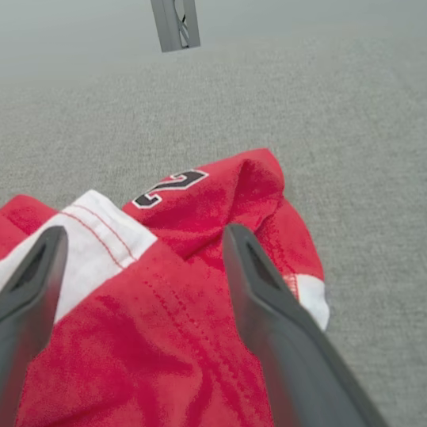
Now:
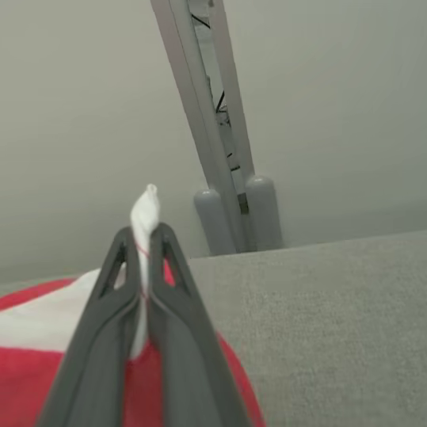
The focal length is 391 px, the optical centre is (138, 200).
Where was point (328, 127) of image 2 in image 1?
[256, 9]
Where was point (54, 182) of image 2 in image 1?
[38, 54]
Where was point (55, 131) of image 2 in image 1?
[42, 3]
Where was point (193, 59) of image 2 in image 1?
out of view
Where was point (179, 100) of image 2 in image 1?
out of view
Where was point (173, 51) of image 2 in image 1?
out of view
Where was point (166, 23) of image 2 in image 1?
out of view
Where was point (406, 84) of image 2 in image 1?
out of view
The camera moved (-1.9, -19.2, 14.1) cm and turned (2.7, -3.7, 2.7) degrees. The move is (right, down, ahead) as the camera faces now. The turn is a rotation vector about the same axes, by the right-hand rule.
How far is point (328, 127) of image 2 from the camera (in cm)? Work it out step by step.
In image 1: (256, 9)
Lens distortion: small
With the camera's turn undone = (256, 9) rotated by (-2.7, 3.7, -2.7) degrees = (272, 22)
Disparity in y = 22 - 127 = -105 px
Pixels from centre = 22 - 200 = -178 px
Depth = (focal length * move down - pixels from centre * move ahead) / disparity = (391 * (-19.2) - (-178) * 14.1) / (-105) = (-7507.2 - (-2509.8)) / (-105) = -4997.4 / (-105) = 47.6 cm
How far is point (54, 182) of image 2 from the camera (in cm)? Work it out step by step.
In image 1: (38, 54)
Lens distortion: small
With the camera's turn undone = (38, 54) rotated by (-2.7, 3.7, -2.7) degrees = (60, 81)
Disparity in y = 81 - 182 = -101 px
Pixels from centre = 81 - 200 = -119 px
Depth = (focal length * move down - pixels from centre * move ahead) / disparity = (391 * (-19.2) - (-119) * 14.1) / (-101) = (-7507.2 - (-1677.9)) / (-101) = -5829.3 / (-101) = 57.7 cm
